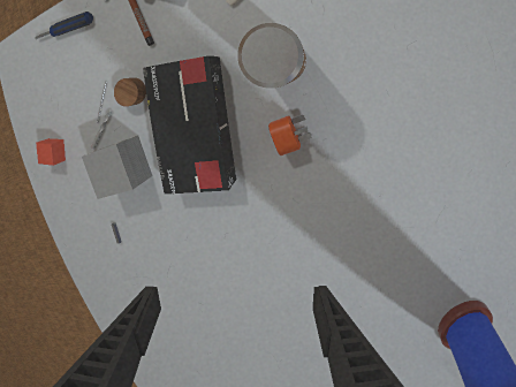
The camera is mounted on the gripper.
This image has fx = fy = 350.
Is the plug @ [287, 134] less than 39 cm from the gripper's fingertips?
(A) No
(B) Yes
B
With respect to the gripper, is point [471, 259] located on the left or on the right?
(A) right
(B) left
A
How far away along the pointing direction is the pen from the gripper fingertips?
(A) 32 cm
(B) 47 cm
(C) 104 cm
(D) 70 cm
A
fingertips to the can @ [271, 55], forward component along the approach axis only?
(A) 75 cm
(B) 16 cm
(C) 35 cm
B
